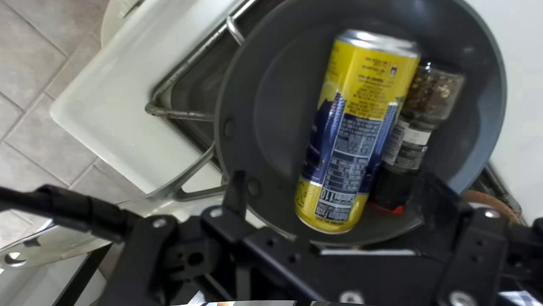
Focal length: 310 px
- the yellow can length: 15.3 centimetres
- the yellow can grip opening: 5.3 centimetres
- measured depth of the yellow can: 20.4 centimetres
